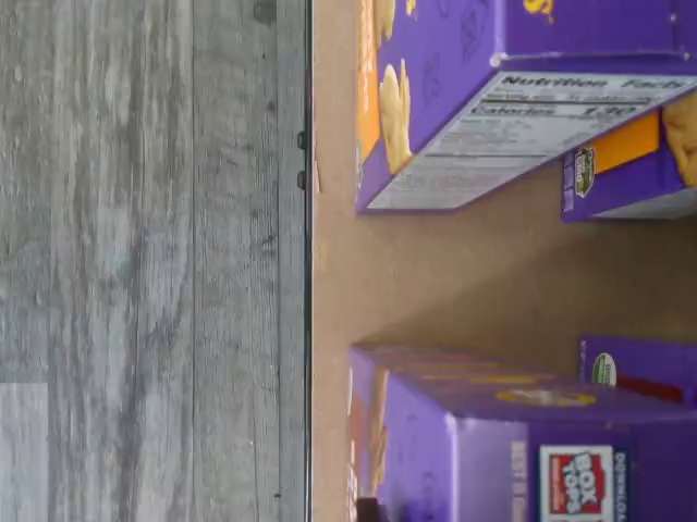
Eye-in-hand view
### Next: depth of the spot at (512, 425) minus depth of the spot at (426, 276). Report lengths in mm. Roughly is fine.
-203 mm

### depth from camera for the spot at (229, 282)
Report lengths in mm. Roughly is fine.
369 mm

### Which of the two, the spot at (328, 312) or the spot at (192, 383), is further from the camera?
the spot at (192, 383)

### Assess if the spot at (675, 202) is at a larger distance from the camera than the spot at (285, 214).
no

